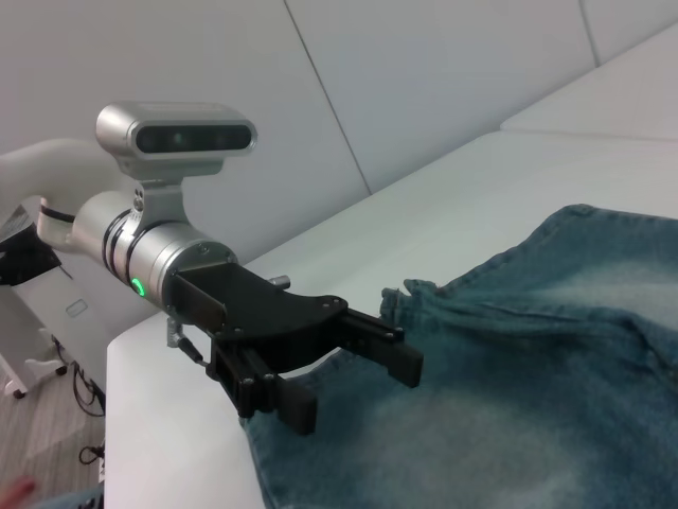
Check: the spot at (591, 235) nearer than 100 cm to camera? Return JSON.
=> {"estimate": true}
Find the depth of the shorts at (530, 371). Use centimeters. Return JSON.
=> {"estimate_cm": 39.2}
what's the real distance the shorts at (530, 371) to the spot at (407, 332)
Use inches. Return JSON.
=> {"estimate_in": 4.7}
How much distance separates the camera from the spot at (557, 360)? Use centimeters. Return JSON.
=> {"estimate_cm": 37.7}
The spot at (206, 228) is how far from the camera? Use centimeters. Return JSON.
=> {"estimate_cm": 84.8}
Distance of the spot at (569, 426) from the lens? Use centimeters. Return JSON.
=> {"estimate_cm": 34.2}
